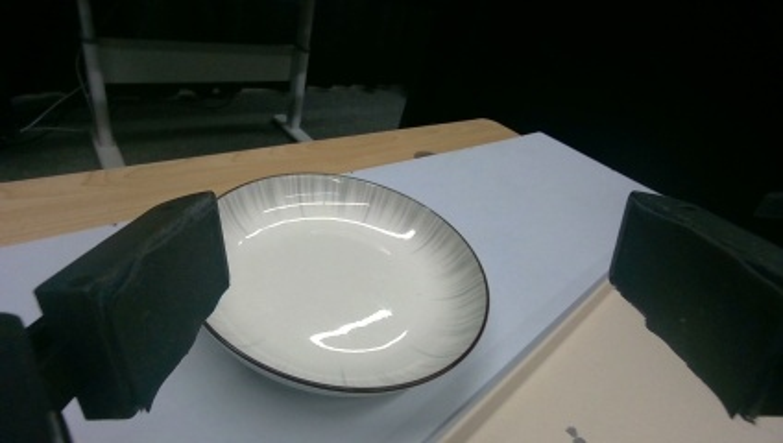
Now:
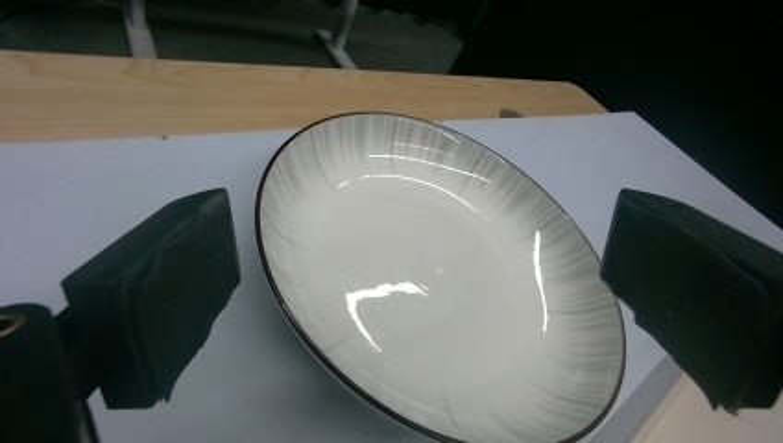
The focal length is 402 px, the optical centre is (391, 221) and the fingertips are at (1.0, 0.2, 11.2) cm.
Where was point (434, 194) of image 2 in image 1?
[341, 227]
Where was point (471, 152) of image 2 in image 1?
[366, 190]
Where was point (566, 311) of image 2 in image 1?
[450, 296]
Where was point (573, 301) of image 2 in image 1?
[455, 288]
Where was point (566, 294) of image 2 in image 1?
[450, 284]
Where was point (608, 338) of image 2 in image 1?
[477, 307]
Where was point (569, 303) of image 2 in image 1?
[453, 290]
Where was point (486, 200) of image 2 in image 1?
[386, 224]
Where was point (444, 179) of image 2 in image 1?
[349, 214]
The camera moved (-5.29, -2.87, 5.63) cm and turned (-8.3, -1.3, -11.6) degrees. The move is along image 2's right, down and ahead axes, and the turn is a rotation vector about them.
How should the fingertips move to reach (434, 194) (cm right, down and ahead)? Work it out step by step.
Match in image 1: (341, 227)
Lens distortion: small
Corrected for the turn = (341, 227) rotated by (8.3, 1.3, 11.6) degrees = (355, 160)
Parallax in x = 355 − 434 = -79 px
Pixels from centre = 355 − 391 = -36 px
Depth = (focal length × move right − pixels from centre × move ahead) ÷ parallax = (402 × (-5.29) − (-36) × 5.63) ÷ (-79) = (-2126.58 − (-202.68)) ÷ (-79) = -1923.9 ÷ (-79) = 24.4 cm
Right of the camera = (x − centre x) × depth ÷ focal length = (434 − 391) × 24.4 ÷ 402 = 2.6 cm
Down from the camera = (y − centre y) × depth ÷ focal length = (194 − 221) × 24.4 ÷ 402 = -1.6 cm
From the fingertips = (right, down, depth) − fingertips = (2.6, -1.6, 24.4) − (1.0, 0.2, 11.2) = (1.6, -1.8, 13.2) cm
Would closing now pinch that exact spot? no
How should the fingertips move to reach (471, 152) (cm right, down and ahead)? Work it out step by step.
Match in image 1: (366, 190)
Lens distortion: small
Corrected for the turn = (366, 190) rotated by (8.3, 1.3, 11.6) degrees = (387, 127)
Parallax in x = 387 − 471 = -84 px
Pixels from centre = 387 − 391 = -4 px
Depth = (focal length × move right − pixels from centre × move ahead) ÷ parallax = (402 × (-5.29) − (-4) × 5.63) ÷ (-84) = (-2126.58 − (-22.52)) ÷ (-84) = -2104.06 ÷ (-84) = 25.0 cm
Right of the camera = (x − centre x) × depth ÷ focal length = (471 − 391) × 25.0 ÷ 402 = 5.0 cm
Down from the camera = (y − centre y) × depth ÷ focal length = (152 − 221) × 25.0 ÷ 402 = -4.3 cm
From the fingertips = (right, down, depth) − fingertips = (5.0, -4.3, 25.0) − (1.0, 0.2, 11.2) = (4.0, -4.5, 13.8) cm
Would closing now pinch that exact spot? no
